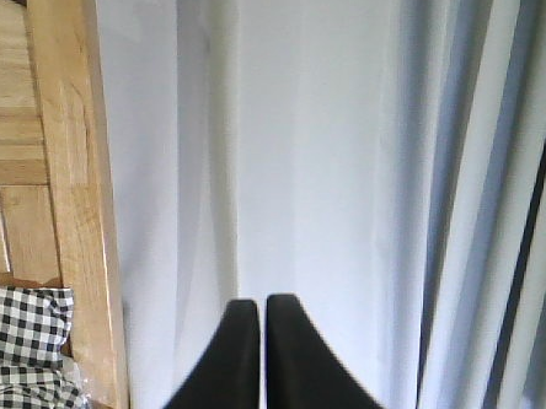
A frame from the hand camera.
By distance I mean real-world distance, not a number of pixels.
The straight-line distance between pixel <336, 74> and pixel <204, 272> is 14.9in.
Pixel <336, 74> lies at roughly 32.5in from the camera.
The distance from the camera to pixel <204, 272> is 38.5in.
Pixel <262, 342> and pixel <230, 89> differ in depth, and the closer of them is pixel <262, 342>.
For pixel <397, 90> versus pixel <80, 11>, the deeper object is pixel <397, 90>.
